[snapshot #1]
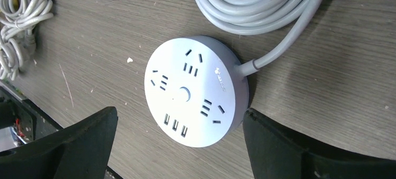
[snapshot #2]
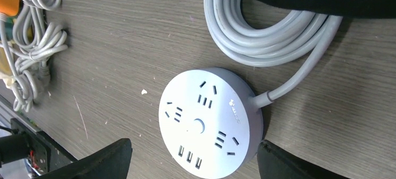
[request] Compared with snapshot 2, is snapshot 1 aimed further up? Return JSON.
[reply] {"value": "no"}
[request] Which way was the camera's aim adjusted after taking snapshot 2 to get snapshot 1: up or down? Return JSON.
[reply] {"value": "down"}
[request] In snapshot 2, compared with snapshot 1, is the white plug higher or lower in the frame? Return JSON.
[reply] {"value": "lower"}
